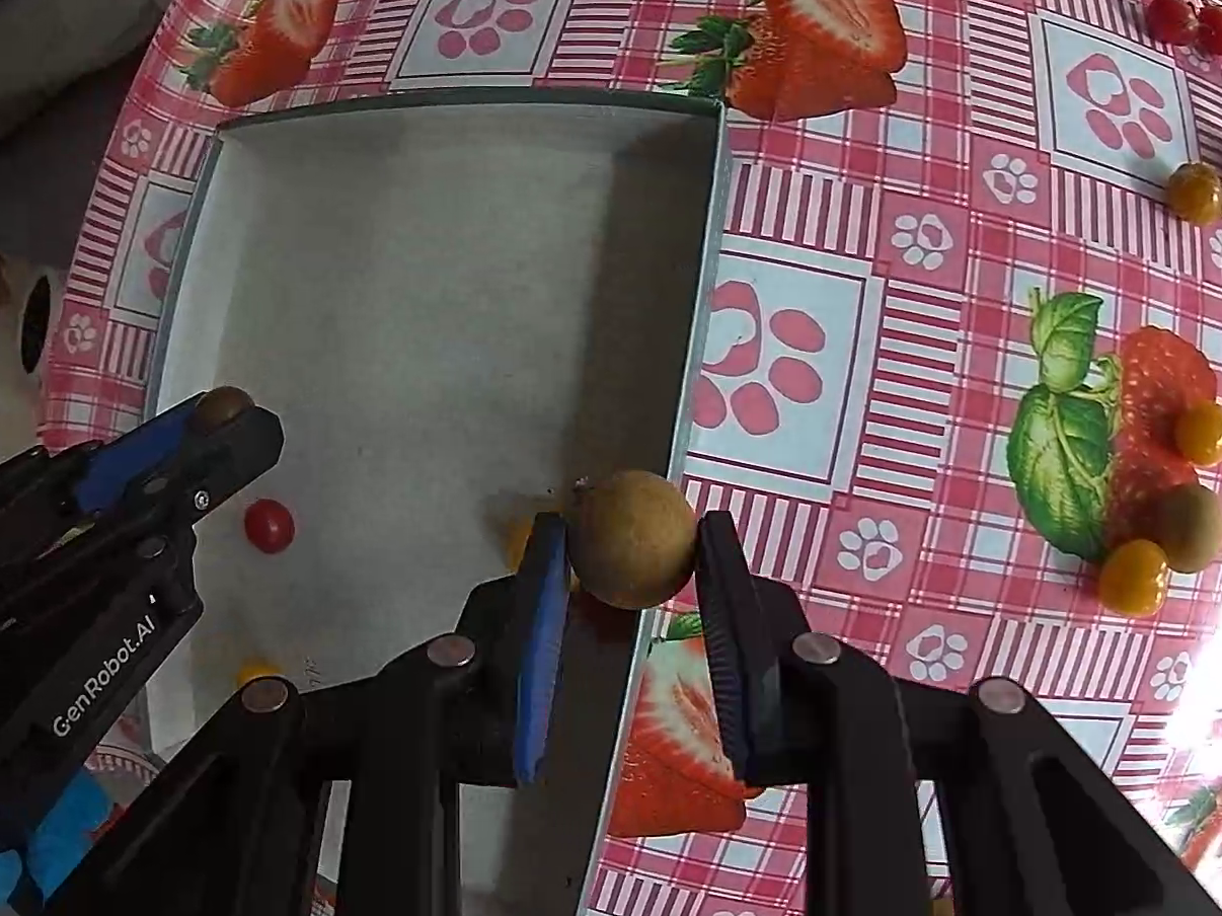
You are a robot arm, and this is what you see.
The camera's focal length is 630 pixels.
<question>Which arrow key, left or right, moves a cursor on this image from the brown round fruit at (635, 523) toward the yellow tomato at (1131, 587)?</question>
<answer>Right.</answer>
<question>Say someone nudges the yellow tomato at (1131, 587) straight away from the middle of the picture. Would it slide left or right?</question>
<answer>Right.</answer>
